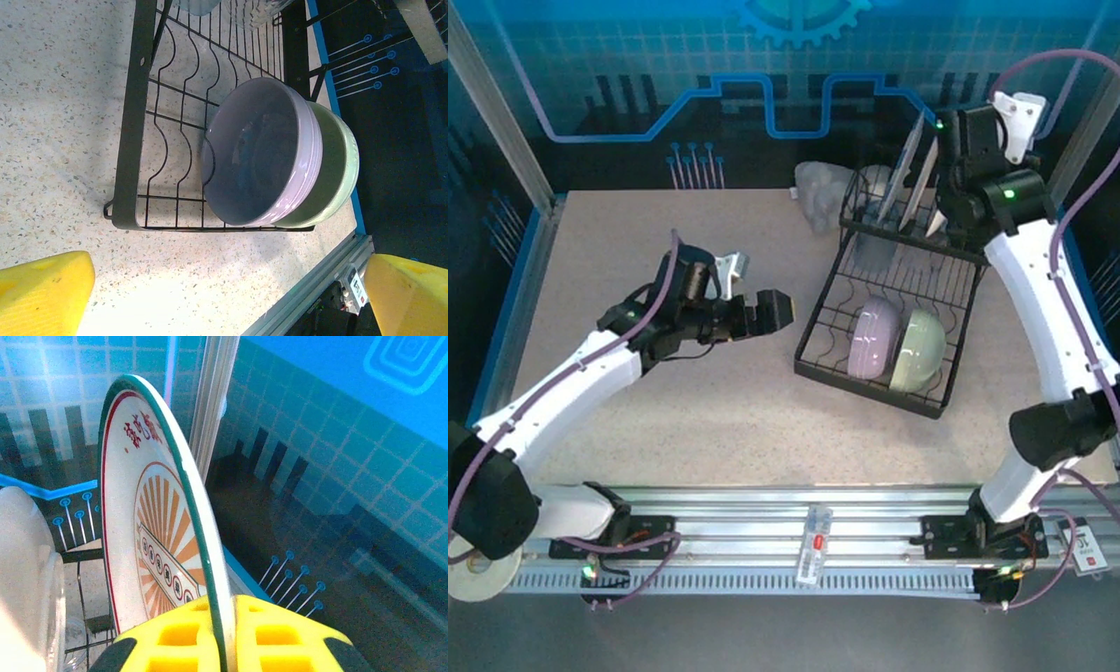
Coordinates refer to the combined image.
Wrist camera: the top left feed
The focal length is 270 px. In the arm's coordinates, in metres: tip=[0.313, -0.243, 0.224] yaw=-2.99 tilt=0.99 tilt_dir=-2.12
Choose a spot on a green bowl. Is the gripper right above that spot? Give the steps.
Green bowl: at (337, 176)
Spot straight below the gripper: (64, 242)
Offset right in the picture: about 0.203 m
Offset up in the picture: about 0.067 m
Picture right, in the arm's axes = (cos(yaw), sin(yaw)) = (cos(-2.99), sin(-2.99)) = (-0.989, -0.151)
Picture up, in the arm's axes = (-sin(yaw), cos(yaw)) = (0.151, -0.989)
Move = offset right * picture right + offset up * picture up = 0.203 * (-0.989, -0.151) + 0.067 * (0.151, -0.989) = (-0.191, -0.097) m
Target = tip + move = (0.313, -0.243) + (-0.191, -0.097) = (0.122, -0.340) m
Length of the move = sqrt((-0.191)^2 + (-0.097)^2) = 0.214 m
Lined up (within 0.02 m)? 0.214 >= 0.02, so no
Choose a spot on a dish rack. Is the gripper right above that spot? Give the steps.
Dish rack: at (133, 140)
Spot straight below the gripper: (64, 242)
Offset right in the picture: about 0.029 m
Offset up in the picture: about 0.088 m
Picture right, in the arm's axes = (cos(yaw), sin(yaw)) = (cos(-2.99), sin(-2.99)) = (-0.989, -0.151)
Picture up, in the arm's axes = (-sin(yaw), cos(yaw)) = (0.151, -0.989)
Move = offset right * picture right + offset up * picture up = 0.029 * (-0.989, -0.151) + 0.088 * (0.151, -0.989) = (-0.015, -0.091) m
Target = tip + move = (0.313, -0.243) + (-0.015, -0.091) = (0.298, -0.334) m
Length of the move = sqrt((-0.015)^2 + (-0.091)^2) = 0.092 m
Lined up (within 0.02 m)? 0.092 >= 0.02, so no
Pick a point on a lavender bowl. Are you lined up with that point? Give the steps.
Lavender bowl: at (258, 150)
Spot straight below the gripper: (64, 242)
Offset right in the picture: about 0.173 m
Offset up in the picture: about 0.104 m
Picture right, in the arm's axes = (cos(yaw), sin(yaw)) = (cos(-2.99), sin(-2.99)) = (-0.989, -0.151)
Picture up, in the arm's axes = (-sin(yaw), cos(yaw)) = (0.151, -0.989)
Move = offset right * picture right + offset up * picture up = 0.173 * (-0.989, -0.151) + 0.104 * (0.151, -0.989) = (-0.155, -0.129) m
Target = tip + move = (0.313, -0.243) + (-0.155, -0.129) = (0.158, -0.372) m
Length of the move = sqrt((-0.155)^2 + (-0.129)^2) = 0.202 m
Lined up (within 0.02 m)? 0.202 >= 0.02, so no
